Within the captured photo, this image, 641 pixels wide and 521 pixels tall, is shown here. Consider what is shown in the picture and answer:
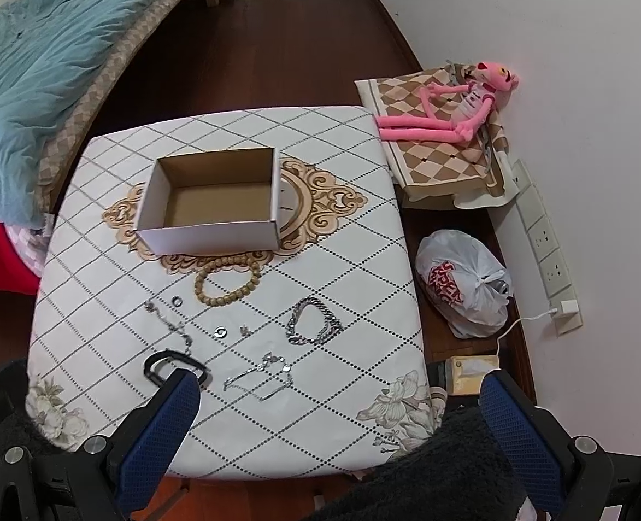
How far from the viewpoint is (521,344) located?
756 mm

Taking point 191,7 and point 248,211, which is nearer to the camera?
point 248,211

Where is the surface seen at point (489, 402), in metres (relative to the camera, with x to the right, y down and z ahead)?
(0.056, 0.047, 0.096)

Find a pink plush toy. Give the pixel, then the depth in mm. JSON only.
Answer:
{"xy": [471, 104], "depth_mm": 759}

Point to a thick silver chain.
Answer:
(311, 323)

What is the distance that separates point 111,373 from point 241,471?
208 millimetres

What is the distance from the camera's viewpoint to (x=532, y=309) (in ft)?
2.352

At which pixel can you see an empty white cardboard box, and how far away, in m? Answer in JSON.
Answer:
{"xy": [213, 202], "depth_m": 0.469}

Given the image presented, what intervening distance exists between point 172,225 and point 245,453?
319 millimetres

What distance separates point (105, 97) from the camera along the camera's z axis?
0.709m

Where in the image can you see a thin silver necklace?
(259, 380)

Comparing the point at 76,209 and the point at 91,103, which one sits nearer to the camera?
the point at 76,209

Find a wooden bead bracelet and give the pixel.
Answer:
(227, 281)

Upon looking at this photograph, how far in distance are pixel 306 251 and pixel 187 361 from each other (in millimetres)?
205

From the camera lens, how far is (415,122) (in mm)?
855

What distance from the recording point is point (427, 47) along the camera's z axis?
117.7 cm

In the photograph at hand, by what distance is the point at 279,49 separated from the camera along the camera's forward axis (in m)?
1.452

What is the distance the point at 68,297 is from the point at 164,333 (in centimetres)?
18.7

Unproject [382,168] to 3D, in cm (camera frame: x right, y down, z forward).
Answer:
(9.5, -14.5, 50.8)

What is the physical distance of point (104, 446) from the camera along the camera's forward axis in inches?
2.48

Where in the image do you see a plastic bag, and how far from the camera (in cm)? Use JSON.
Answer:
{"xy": [466, 281], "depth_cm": 71.1}

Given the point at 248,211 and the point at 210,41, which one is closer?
the point at 248,211

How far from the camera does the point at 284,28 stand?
62.10 inches
